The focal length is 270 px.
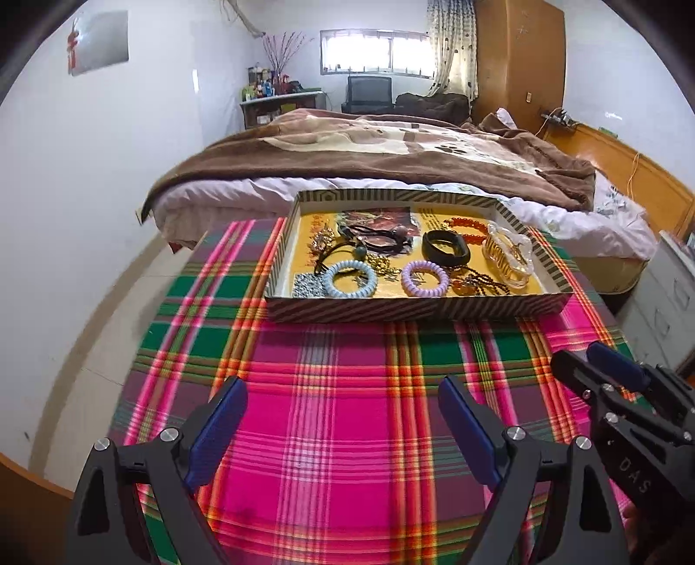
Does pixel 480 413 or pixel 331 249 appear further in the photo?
pixel 331 249

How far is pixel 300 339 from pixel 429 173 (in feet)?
2.07

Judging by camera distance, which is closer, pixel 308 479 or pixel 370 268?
pixel 308 479

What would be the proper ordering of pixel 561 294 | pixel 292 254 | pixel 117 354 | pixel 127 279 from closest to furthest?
pixel 561 294 < pixel 292 254 < pixel 117 354 < pixel 127 279

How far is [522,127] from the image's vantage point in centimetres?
136.5

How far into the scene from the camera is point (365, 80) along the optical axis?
1895 millimetres

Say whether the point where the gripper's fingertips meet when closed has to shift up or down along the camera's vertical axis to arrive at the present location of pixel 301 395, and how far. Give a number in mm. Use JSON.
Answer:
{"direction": "down", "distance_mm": 35}

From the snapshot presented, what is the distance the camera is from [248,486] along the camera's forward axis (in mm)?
141

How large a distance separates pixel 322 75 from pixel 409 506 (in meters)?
3.02

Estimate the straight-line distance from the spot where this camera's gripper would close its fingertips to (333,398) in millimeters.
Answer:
71

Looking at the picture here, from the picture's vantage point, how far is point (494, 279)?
27.7 cm

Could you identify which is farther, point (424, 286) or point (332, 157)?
point (332, 157)

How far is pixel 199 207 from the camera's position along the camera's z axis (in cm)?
61.0

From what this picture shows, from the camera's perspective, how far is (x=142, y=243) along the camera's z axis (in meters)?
1.14

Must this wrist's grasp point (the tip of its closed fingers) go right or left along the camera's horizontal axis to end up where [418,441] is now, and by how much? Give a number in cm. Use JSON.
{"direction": "right", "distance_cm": 5.2}

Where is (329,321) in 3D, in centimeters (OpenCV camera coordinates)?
(-1.3, 1.6, 23.8)

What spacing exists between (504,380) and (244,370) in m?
0.22

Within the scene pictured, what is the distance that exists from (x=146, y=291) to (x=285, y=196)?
96.9cm

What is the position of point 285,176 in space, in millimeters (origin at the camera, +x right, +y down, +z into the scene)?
(-155, -332, 628)

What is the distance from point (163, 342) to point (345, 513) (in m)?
0.23

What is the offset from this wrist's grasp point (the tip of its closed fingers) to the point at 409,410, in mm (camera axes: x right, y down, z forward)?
(48, 44, 52)

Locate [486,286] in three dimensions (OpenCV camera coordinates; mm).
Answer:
(159, -20, 270)

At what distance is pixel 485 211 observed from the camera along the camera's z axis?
38.3 cm

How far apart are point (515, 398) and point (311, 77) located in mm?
2972

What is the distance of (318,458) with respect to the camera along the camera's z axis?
0.16 meters

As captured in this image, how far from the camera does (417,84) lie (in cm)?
190.0

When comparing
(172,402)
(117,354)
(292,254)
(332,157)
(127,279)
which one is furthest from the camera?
(127,279)
